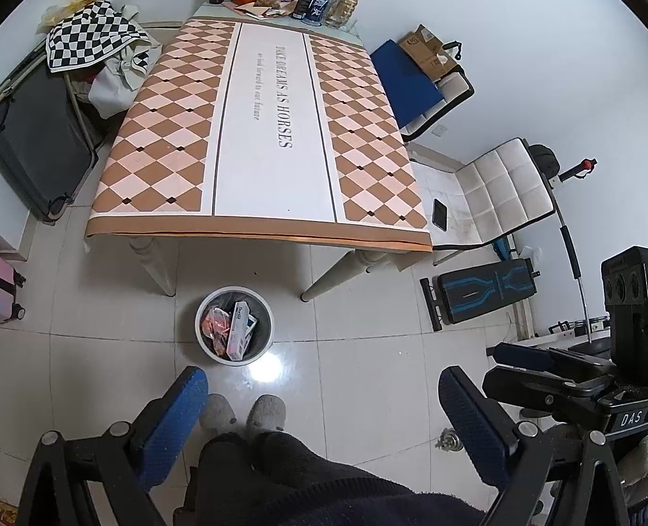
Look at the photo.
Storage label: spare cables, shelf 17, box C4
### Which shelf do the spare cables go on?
Shelf 17.

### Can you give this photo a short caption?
A person in grey shoes sits facing a table with a checked cover in a tiled room.

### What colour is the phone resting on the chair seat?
Black.

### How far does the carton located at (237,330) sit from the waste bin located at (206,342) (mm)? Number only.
103

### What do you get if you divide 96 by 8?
12.

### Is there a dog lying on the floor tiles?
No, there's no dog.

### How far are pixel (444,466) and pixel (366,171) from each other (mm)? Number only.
1534

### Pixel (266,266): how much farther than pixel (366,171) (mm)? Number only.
569

